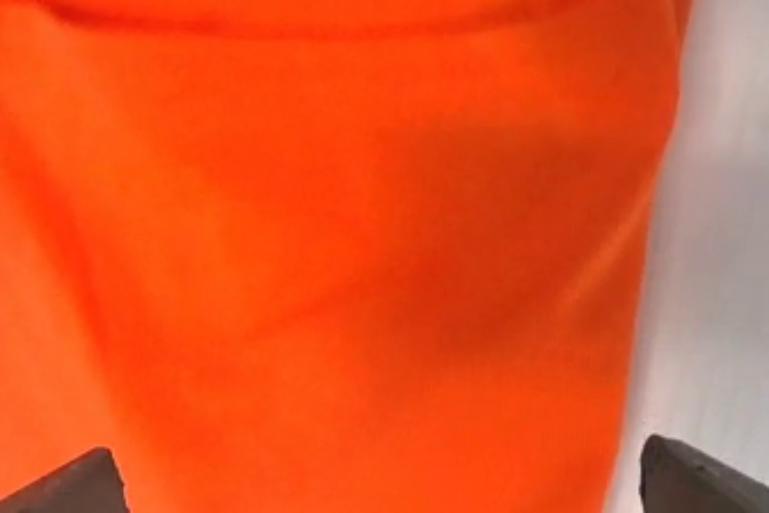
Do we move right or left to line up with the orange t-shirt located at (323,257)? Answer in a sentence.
With respect to the fingers, the orange t-shirt is located on the left.
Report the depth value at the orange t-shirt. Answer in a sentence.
The distance from the camera to the orange t-shirt is 23.6 centimeters.
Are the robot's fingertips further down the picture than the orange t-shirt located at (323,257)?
Yes.
